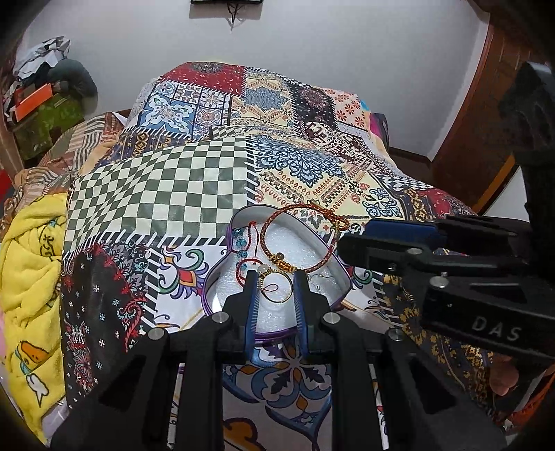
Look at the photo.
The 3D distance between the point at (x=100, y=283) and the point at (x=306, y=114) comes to 58.2 centimeters.
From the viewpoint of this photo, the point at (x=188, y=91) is 43.2 centimeters away.
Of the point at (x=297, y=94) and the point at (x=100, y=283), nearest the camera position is the point at (x=100, y=283).
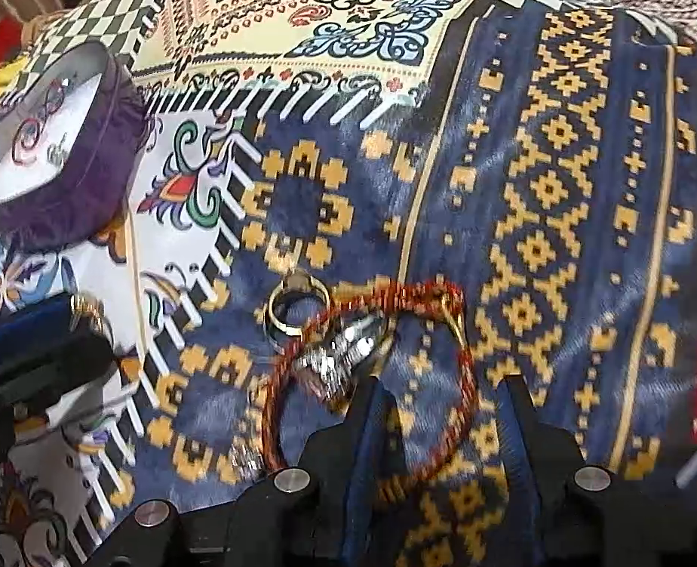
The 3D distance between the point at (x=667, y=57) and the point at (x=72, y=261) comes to 23.5 centimeters.
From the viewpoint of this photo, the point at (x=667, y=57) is 11.6 centimeters away.
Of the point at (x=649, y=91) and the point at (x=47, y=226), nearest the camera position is the point at (x=649, y=91).
